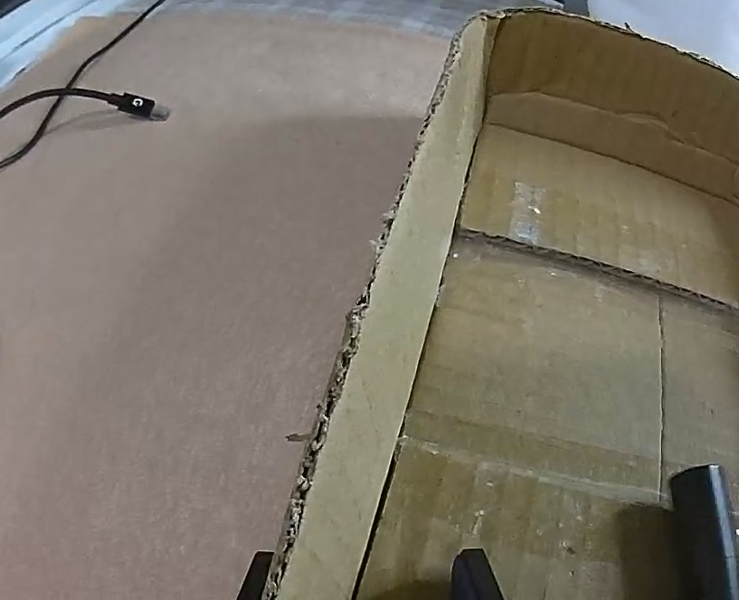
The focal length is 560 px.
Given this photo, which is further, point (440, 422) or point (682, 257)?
point (682, 257)

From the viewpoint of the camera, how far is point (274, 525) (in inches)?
5.07

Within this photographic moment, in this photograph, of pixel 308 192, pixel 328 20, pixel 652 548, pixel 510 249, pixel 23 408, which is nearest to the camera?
pixel 652 548

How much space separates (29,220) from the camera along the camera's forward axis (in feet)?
0.663

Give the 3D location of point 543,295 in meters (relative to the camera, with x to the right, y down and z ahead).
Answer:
(0.056, -0.003, 0.174)

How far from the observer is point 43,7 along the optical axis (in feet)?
1.103

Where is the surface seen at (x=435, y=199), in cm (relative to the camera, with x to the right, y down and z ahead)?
(1.7, -2.7, 14.8)

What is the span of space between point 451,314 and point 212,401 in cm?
7.5

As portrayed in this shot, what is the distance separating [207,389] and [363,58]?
0.691 ft

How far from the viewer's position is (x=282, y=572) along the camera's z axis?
0.066m

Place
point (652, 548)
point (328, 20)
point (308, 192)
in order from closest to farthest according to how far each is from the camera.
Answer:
point (652, 548)
point (308, 192)
point (328, 20)

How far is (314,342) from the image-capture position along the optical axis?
16.4 cm

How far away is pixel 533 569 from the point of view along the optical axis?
11.8 cm

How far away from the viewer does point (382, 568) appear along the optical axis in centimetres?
11.8

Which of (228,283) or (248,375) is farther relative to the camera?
(228,283)

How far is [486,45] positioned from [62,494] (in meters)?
0.216

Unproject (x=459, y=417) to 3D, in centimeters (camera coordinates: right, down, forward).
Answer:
(2.4, 3.1, 14.5)

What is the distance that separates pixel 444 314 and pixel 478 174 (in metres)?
0.069

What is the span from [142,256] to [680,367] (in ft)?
0.608

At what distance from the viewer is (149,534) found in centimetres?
12.5

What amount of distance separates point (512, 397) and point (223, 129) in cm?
17.1

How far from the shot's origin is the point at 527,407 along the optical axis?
148 mm

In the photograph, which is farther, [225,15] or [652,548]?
[225,15]
